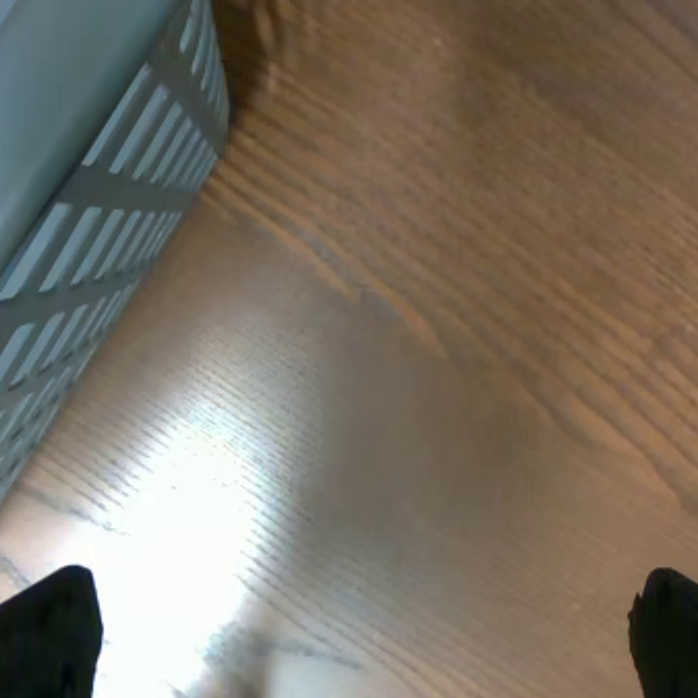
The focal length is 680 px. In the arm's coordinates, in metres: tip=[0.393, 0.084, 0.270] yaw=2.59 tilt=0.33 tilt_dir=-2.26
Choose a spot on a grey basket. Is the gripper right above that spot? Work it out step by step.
Grey basket: at (21, 228)
Going straight down, the gripper lands at: (334, 360)
Error right in the picture: about -0.056 m
Error up in the picture: about 0.053 m
Picture right, in the arm's axes = (cos(yaw), sin(yaw)) = (cos(2.59), sin(2.59)) = (-0.852, 0.524)
Picture up, in the arm's axes = (-sin(yaw), cos(yaw)) = (-0.524, -0.852)
Move = error right * picture right + error up * picture up = -0.056 * (-0.852, 0.524) + 0.053 * (-0.524, -0.852) = (0.020, -0.074) m
Goal = tip + move = (0.393, 0.084) + (0.020, -0.074) = (0.413, 0.010) m
Distance to move = sqrt(0.020^2 + (-0.074)^2) = 0.077 m
Lined up (within 0.02 m)? 0.077 >= 0.02, so no
